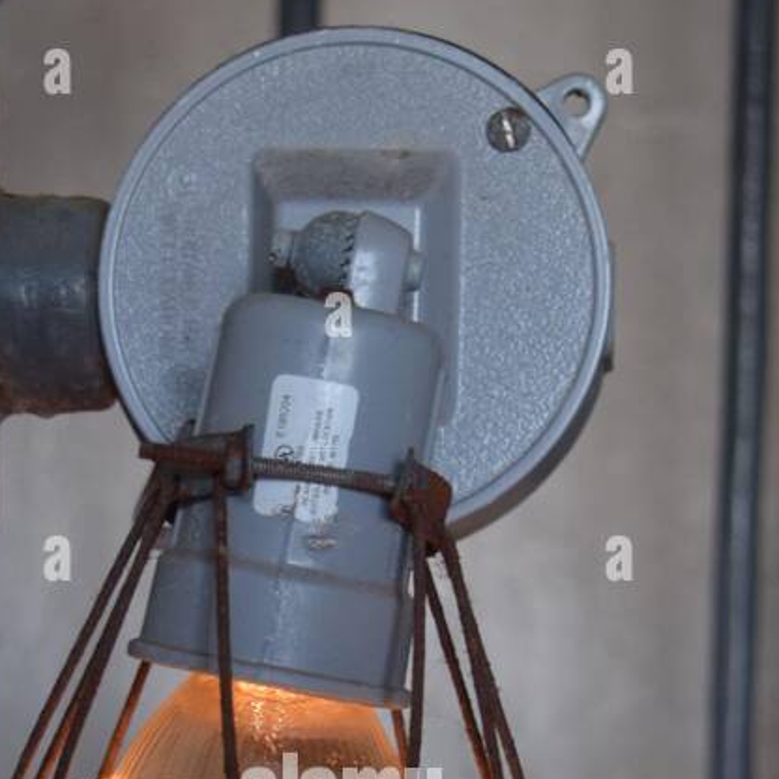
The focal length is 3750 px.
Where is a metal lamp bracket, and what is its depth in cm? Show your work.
Pixel: (409, 175)
Endpoints: (128, 175), (611, 293)
Size in pixels = √((611 − 128)² + (293 − 175)²) = 497 px
Actual size ≈ 12.3 cm
Distance = focal length × actual size ÷ size in pixels = 3750 × 12.3 ÷ 497 = 92.8 cm
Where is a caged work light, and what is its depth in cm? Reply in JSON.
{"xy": [304, 635], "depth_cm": 88.1}
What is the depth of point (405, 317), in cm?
90.9
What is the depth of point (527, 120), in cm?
92.9
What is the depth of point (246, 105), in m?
0.930
